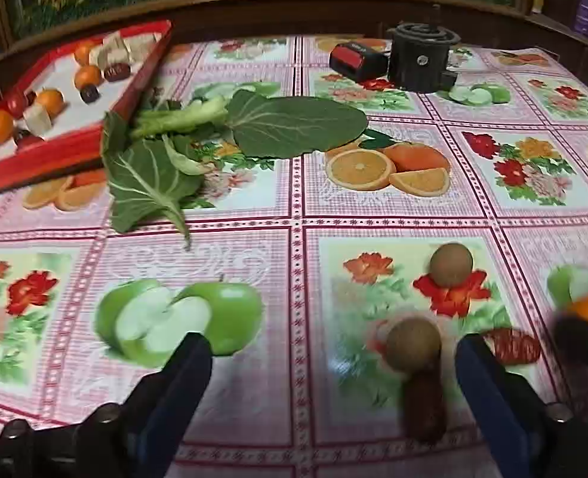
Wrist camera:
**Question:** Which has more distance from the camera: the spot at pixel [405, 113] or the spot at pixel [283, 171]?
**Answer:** The spot at pixel [405, 113] is further.

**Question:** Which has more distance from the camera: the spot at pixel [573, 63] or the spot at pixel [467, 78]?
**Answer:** The spot at pixel [573, 63] is further.

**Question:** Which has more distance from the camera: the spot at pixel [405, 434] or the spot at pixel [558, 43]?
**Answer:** The spot at pixel [558, 43] is further.

